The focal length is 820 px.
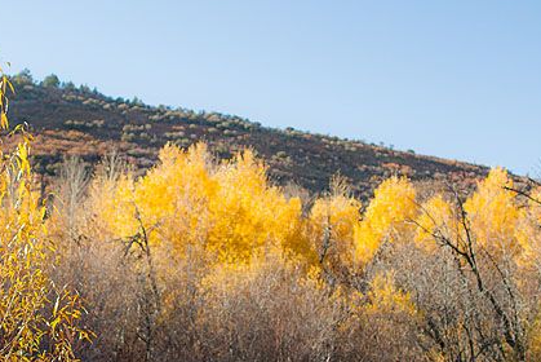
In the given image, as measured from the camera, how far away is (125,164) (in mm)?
49638

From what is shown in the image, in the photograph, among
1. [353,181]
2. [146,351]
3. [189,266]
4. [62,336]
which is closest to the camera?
[62,336]

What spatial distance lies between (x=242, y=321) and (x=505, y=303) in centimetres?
583

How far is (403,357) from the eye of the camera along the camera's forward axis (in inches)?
695

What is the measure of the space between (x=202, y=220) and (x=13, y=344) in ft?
73.6

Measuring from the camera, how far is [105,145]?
192 ft

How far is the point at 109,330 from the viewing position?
16.1 metres

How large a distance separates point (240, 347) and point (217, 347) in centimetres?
49

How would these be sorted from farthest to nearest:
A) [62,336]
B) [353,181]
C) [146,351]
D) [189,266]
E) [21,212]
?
[353,181]
[189,266]
[146,351]
[62,336]
[21,212]

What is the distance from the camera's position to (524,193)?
1717 centimetres

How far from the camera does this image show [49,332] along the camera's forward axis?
1436 centimetres

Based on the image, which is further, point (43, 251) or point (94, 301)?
point (94, 301)

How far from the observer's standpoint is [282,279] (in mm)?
20225

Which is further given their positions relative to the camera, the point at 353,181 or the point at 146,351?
the point at 353,181

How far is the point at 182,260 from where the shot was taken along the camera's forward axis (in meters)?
21.1

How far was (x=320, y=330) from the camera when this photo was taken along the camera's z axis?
17.0 metres

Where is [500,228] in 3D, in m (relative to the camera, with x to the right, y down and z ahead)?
(9.95, 2.06, 35.51)

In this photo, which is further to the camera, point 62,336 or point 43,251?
point 62,336

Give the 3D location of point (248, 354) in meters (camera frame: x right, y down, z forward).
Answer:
(-0.46, 3.62, 16.96)

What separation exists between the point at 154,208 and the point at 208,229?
7.77 ft

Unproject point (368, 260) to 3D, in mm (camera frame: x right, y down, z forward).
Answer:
(4524, 3680, 37771)

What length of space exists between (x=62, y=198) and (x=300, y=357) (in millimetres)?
20454

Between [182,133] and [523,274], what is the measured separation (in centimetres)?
5234
